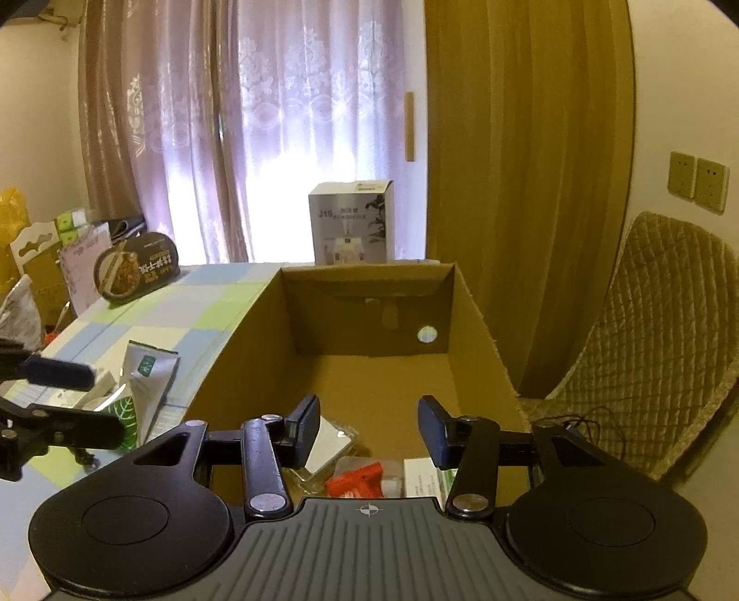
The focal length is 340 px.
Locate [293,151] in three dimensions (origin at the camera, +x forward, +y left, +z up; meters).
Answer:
(1.380, 0.326, 0.743)

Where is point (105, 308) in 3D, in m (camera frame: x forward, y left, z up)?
(0.614, 0.587, 0.027)

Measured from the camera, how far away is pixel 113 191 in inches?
58.84

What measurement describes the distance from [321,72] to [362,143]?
37.8cm

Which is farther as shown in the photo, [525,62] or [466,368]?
[525,62]

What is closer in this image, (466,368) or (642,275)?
(466,368)

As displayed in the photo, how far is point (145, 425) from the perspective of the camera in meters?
0.339

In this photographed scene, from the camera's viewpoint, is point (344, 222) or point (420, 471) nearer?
point (420, 471)

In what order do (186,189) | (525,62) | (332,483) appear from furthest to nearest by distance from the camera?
(186,189), (525,62), (332,483)

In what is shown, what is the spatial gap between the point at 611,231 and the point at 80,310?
1765mm

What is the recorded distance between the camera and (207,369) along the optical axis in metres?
0.445

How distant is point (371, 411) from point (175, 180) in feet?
5.289

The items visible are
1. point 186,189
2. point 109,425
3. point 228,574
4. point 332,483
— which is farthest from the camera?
point 186,189

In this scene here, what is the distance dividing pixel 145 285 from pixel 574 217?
969 millimetres

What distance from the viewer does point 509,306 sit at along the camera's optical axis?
30.93 inches

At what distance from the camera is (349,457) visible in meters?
0.296

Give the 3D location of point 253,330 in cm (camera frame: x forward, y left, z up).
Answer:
(32.5, 11.0, -1.0)

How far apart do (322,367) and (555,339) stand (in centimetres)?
67.7

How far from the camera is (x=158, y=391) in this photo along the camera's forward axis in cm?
38.3

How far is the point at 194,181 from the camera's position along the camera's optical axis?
140.4 cm

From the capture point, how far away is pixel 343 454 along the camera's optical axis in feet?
0.977

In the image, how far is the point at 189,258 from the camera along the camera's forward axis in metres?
1.619

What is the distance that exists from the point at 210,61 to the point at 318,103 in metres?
0.570
